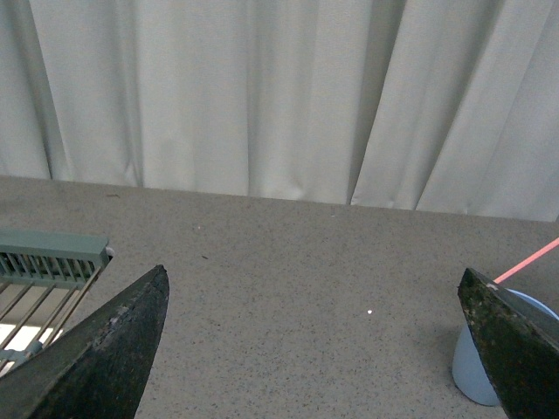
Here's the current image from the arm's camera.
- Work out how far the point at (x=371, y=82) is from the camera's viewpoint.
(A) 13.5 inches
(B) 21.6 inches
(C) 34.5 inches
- (B) 21.6 inches
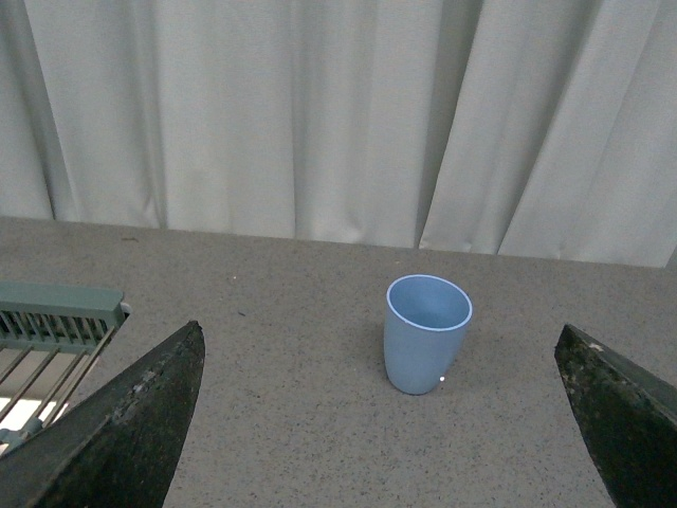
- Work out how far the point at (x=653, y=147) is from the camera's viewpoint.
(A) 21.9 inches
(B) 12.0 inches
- (A) 21.9 inches
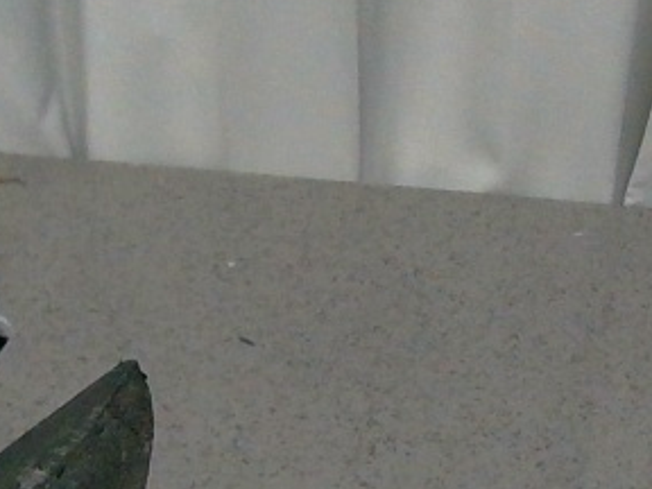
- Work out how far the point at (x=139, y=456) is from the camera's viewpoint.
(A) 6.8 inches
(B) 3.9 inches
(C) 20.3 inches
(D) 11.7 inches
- (B) 3.9 inches
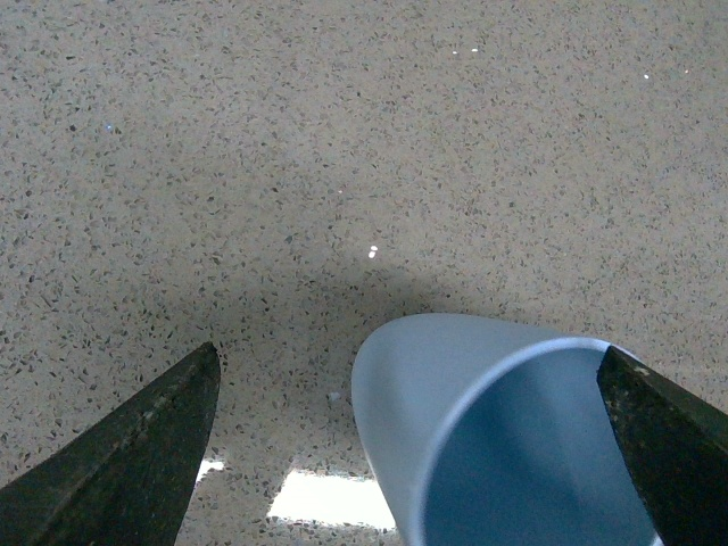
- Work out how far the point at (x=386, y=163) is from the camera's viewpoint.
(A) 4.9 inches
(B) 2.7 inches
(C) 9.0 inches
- (C) 9.0 inches
